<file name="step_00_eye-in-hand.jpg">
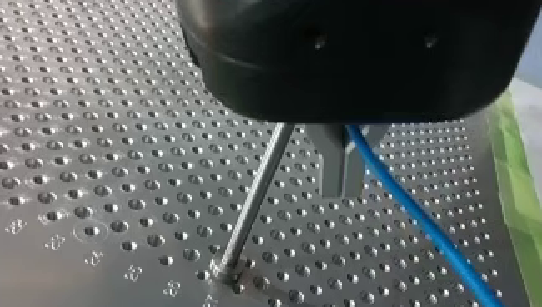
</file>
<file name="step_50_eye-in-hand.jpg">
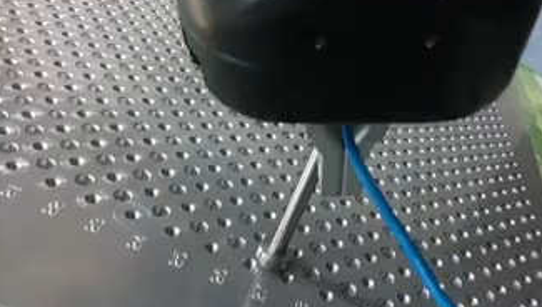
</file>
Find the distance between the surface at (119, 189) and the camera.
About 256 millimetres from the camera.
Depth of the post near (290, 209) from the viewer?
Close to 230 millimetres.
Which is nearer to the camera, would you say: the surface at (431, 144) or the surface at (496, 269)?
That would be the surface at (496, 269).
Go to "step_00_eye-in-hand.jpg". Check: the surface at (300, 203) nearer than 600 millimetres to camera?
Yep.
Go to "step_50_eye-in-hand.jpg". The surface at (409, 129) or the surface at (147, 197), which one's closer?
The surface at (147, 197) is the nearer one.
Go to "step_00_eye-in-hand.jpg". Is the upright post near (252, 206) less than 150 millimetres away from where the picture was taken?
Nope.
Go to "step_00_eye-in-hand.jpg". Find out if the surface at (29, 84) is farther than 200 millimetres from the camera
Yep.
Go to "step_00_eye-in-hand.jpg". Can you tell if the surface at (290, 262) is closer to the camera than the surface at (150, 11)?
Yep.
